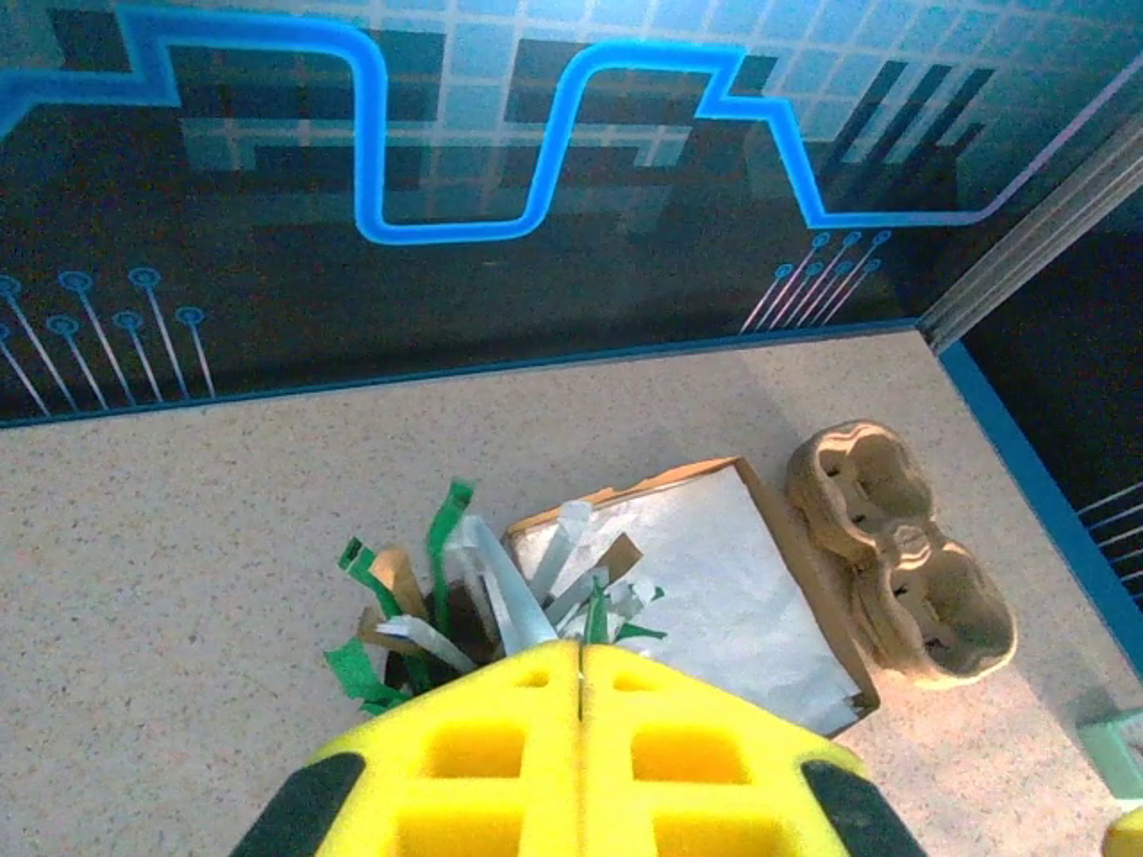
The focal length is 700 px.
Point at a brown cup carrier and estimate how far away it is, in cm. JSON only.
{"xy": [938, 624], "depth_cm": 55.7}
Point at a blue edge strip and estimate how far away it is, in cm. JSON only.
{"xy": [1045, 499], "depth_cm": 72.3}
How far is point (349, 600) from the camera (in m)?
0.485
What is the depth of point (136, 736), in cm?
41.3
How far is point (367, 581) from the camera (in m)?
0.295
